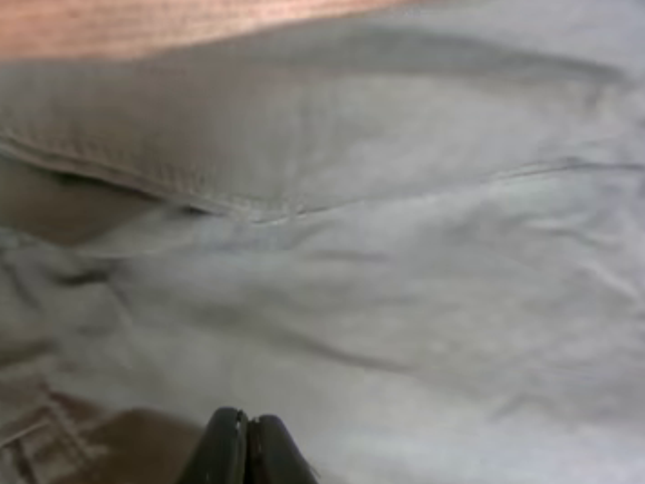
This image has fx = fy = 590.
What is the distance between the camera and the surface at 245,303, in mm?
around 198 millimeters
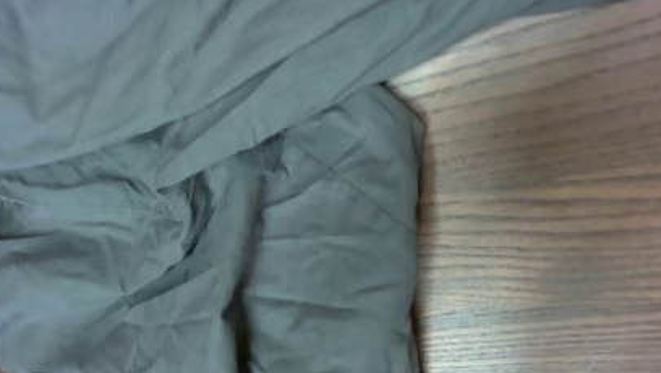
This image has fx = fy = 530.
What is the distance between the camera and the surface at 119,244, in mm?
around 374 millimeters
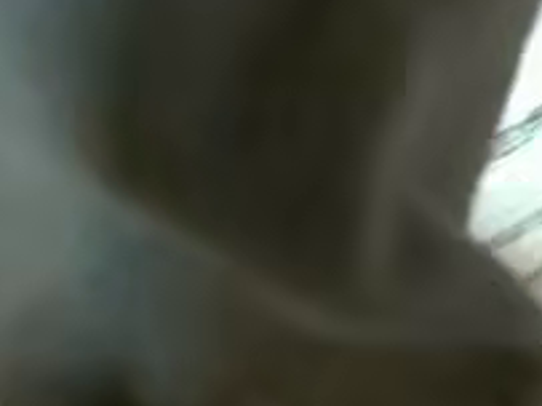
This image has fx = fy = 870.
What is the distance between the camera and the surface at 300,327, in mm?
around 98 millimeters
